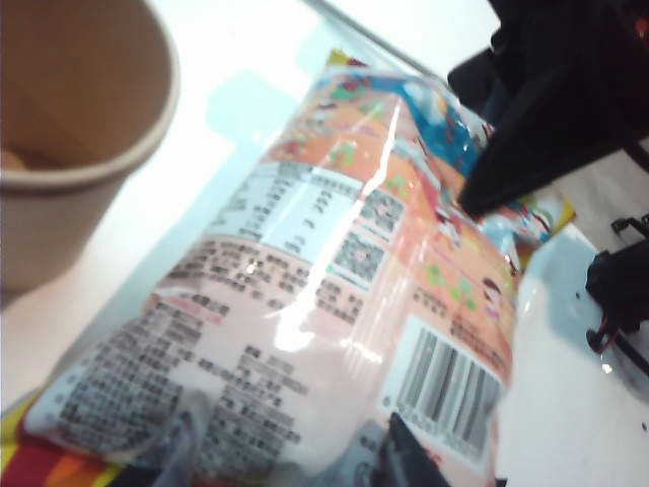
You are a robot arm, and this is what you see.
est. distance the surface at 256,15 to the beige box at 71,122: 17.9 cm
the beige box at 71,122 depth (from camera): 16.2 cm
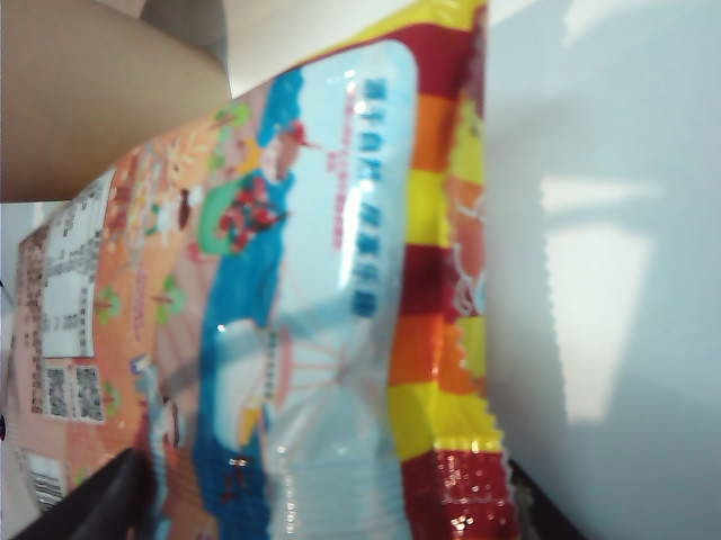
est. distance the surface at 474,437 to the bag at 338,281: 2.9 cm
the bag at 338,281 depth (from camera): 7.1 cm
